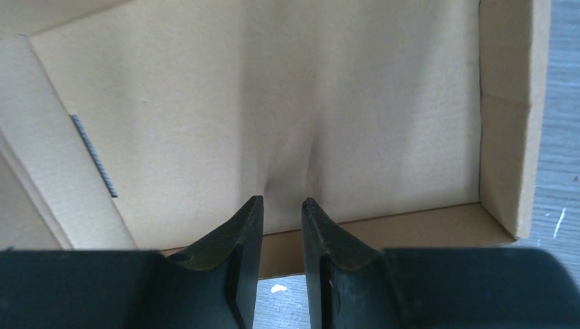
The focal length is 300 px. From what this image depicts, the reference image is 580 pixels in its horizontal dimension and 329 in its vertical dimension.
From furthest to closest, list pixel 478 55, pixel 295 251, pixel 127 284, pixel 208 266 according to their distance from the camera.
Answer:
pixel 295 251, pixel 478 55, pixel 208 266, pixel 127 284

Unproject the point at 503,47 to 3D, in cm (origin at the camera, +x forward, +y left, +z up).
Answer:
(10.8, -8.1, 4.5)

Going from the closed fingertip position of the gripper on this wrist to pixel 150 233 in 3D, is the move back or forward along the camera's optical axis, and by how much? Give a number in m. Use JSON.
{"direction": "forward", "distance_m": 0.029}

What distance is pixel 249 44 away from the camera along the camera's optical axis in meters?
0.13

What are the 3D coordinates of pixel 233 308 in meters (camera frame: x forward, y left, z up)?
(0.071, 0.013, -0.034)

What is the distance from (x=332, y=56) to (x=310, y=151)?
44 mm

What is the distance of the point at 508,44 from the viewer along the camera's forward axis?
106 mm

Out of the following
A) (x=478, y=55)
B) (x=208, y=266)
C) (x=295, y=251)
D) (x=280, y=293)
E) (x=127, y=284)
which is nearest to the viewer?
(x=127, y=284)

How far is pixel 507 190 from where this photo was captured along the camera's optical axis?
0.405ft

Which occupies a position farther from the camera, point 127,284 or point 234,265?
point 234,265

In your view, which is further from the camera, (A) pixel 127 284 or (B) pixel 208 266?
(B) pixel 208 266

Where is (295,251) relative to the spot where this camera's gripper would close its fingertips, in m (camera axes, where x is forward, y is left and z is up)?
(0.008, -0.008, -0.026)

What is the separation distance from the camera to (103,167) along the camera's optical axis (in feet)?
0.54

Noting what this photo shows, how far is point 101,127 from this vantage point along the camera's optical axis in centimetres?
15.4

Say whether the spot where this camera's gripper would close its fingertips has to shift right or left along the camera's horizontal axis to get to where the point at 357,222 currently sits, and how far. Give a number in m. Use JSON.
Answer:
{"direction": "right", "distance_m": 0.040}

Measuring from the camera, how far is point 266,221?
164 millimetres

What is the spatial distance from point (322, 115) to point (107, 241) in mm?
145

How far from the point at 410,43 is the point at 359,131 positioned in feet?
0.14

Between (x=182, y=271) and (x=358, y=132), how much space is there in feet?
0.37

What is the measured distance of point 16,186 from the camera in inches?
5.87

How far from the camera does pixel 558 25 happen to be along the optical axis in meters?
0.11

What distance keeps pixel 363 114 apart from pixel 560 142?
0.09 metres

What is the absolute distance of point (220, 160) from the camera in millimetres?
153

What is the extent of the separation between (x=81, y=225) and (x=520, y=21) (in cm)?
22.2

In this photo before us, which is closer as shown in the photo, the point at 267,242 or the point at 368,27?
the point at 368,27

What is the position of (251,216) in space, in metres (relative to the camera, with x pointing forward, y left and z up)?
(0.114, 0.013, -0.018)

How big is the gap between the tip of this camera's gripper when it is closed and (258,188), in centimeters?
1.6
